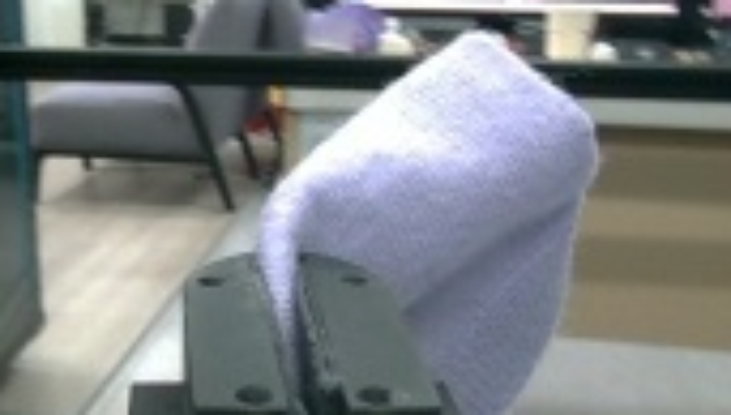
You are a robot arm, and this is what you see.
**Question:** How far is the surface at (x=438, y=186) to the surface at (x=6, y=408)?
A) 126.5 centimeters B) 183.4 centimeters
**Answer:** B

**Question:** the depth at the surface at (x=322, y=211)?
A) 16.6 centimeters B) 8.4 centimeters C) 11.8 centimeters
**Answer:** C

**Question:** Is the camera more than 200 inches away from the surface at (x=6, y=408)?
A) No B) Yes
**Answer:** A

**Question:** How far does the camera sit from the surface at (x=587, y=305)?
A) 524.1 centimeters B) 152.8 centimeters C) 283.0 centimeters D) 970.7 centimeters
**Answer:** B

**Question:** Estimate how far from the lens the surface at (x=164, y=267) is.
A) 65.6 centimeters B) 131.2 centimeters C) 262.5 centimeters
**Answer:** C

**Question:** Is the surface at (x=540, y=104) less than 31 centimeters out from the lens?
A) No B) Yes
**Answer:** B

